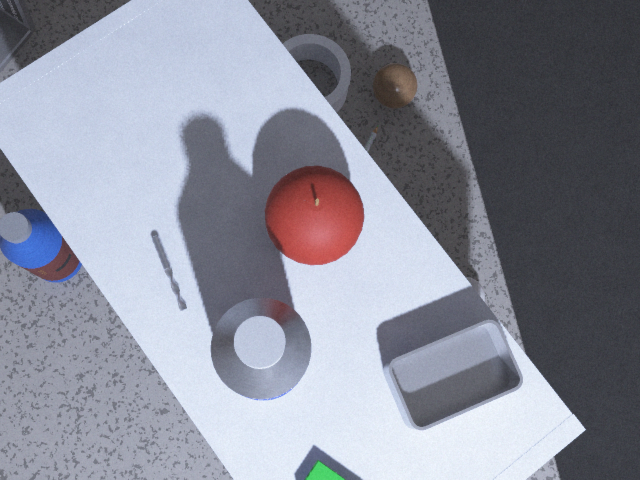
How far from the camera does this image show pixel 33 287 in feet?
3.176

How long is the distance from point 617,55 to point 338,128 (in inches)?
62.89

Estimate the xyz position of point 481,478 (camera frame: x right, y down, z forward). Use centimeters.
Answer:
(12.2, 18.0, 60.4)

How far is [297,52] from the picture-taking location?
3.344 feet

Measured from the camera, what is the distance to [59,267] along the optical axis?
0.911 m

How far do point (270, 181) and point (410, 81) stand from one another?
411 mm

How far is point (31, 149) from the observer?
0.638 metres

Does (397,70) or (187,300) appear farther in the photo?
(397,70)

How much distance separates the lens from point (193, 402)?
60.4cm

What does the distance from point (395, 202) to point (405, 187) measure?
0.379 meters

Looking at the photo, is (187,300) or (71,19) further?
(71,19)

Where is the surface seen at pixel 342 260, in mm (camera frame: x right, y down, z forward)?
(18, 16, 633)

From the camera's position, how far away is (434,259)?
2.090 ft

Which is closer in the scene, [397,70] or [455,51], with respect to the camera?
[397,70]

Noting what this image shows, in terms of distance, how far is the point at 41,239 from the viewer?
844mm

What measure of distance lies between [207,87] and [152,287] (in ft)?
0.560

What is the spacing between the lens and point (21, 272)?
0.971 metres
